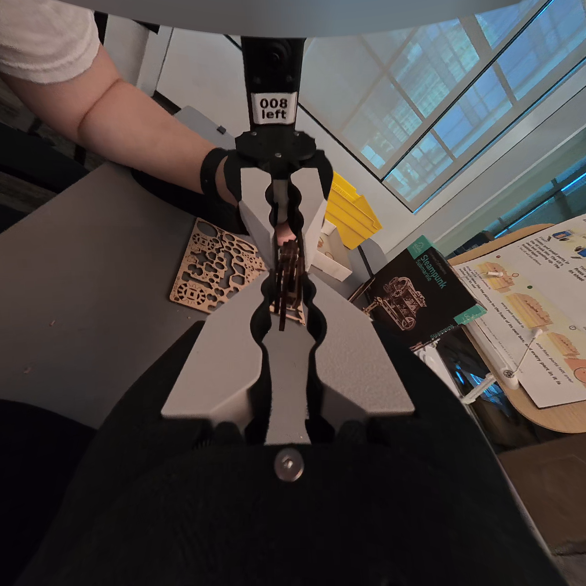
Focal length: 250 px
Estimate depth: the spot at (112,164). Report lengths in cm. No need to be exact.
32
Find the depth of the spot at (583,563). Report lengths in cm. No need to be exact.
190
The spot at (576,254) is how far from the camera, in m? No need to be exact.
0.41
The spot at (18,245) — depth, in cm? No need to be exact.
20
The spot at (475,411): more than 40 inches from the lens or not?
Yes
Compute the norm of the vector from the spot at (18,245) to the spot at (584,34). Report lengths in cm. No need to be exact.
429
